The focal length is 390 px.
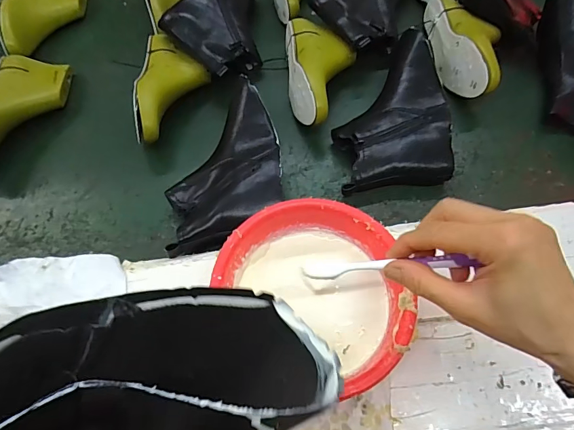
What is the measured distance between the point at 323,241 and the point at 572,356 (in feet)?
0.83

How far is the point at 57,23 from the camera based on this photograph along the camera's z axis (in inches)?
29.32

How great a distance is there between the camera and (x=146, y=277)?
1.495 ft

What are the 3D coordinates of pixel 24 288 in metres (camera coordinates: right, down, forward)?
(-0.287, 0.080, 0.428)

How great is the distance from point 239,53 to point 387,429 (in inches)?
22.18

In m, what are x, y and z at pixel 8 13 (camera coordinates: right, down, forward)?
(-0.482, -0.348, 0.677)

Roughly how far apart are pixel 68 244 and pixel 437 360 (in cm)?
48.4

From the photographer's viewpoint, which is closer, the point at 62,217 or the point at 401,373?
the point at 401,373

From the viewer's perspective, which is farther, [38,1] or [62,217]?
[38,1]

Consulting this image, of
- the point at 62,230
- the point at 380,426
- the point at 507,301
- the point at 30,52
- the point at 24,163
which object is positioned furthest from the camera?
the point at 30,52

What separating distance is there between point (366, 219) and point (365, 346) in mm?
127

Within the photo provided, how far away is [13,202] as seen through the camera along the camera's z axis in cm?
56.8

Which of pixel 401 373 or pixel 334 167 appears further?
pixel 334 167

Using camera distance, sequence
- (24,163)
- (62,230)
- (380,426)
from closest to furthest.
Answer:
(380,426)
(62,230)
(24,163)

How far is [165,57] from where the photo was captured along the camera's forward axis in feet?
2.07

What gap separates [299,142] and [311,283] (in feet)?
0.85

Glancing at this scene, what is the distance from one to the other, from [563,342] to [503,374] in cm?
19.5

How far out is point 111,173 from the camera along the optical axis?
1.947 ft

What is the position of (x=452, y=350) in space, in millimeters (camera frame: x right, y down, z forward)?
(174, 144, 413)

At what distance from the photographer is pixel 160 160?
605 mm

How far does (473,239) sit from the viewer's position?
0.25 metres

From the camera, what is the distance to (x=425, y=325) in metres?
0.42

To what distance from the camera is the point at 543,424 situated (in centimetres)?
37.6
